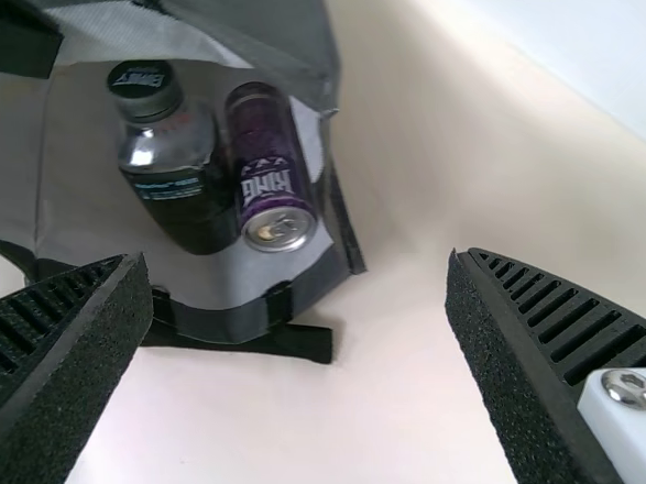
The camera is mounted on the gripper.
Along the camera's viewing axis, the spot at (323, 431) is 30.9 cm out.
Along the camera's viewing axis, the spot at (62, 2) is 17.7 cm out.
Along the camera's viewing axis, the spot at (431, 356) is 31.4 cm out.
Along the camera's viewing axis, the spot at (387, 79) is 41.9 cm out.
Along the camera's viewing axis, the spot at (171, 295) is 33.8 cm out.
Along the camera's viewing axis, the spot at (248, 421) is 32.2 cm out.
